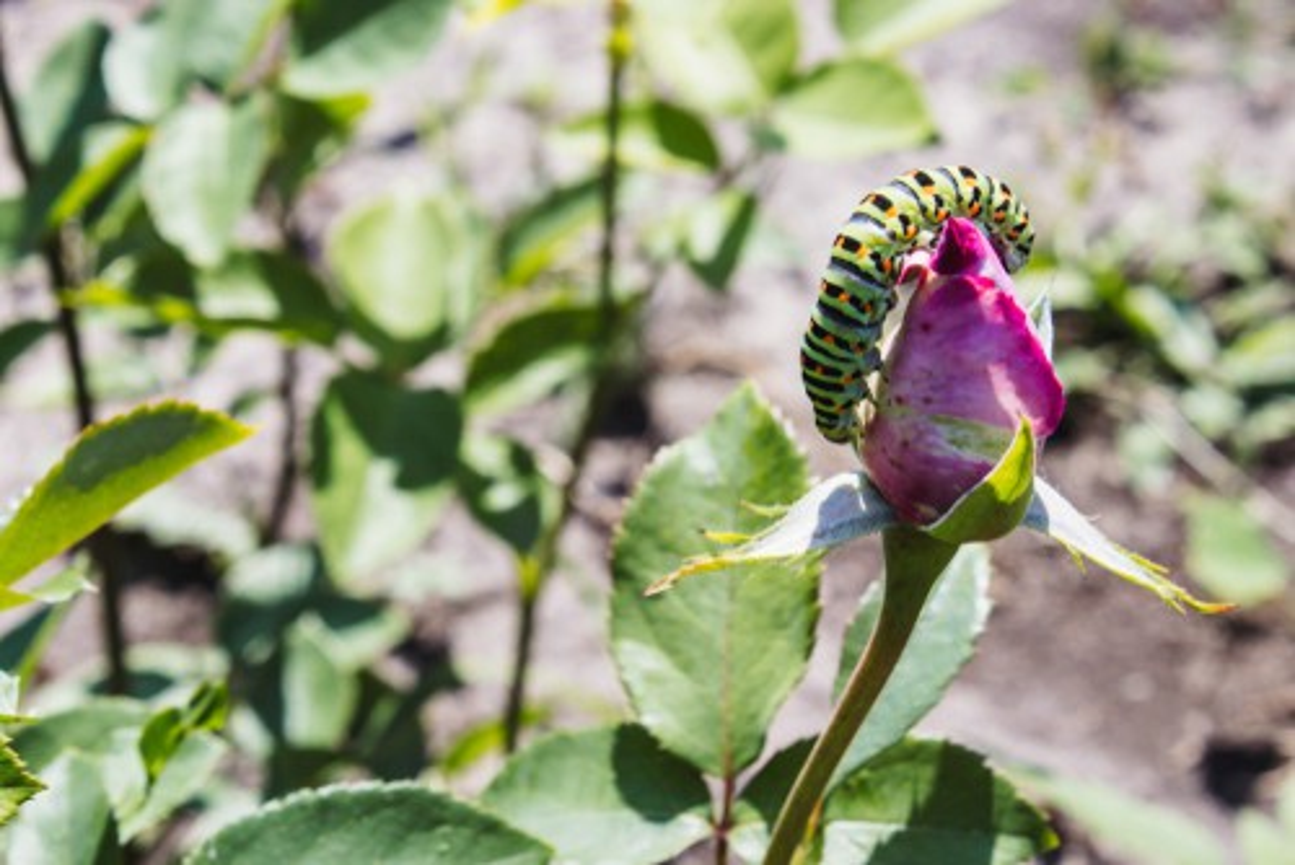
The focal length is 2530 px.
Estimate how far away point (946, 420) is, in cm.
24.8
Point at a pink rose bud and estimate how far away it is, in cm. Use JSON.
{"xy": [957, 381], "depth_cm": 24.8}
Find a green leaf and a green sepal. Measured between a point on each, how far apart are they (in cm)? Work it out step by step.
Green leaf: at (726, 615), depth: about 31.2 cm
Green sepal: at (993, 498), depth: about 24.2 cm
Gap in the image plane: about 2.8 cm
Depth gap = 31.2 - 24.2 = 7.0 cm
Distance = sqrt(gap in the image plane^2 + depth gap^2) = sqrt(2.8^2 + 7.0^2) = 7.5 cm
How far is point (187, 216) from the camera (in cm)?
39.9
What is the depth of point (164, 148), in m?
0.41
